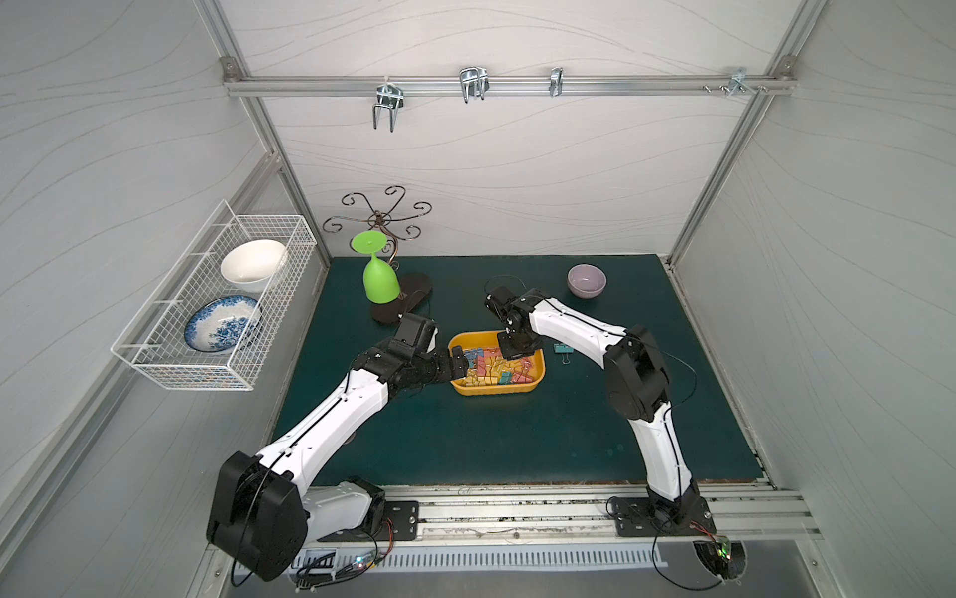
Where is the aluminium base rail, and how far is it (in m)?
(520, 518), 0.764 m
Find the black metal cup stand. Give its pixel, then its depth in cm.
(414, 288), 113.9 cm
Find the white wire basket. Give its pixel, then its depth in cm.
(222, 310), 66.3 cm
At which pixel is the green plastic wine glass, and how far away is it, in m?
(382, 285), 0.870 m
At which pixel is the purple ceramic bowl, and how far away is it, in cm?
(586, 280), 114.7 cm
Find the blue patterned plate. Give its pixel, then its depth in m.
(218, 323), 0.659 m
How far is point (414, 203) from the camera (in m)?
0.902
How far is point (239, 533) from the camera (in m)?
0.411
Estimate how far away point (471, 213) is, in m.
1.126
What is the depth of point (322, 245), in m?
1.187
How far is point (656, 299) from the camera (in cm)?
114.8
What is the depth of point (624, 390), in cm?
54.7
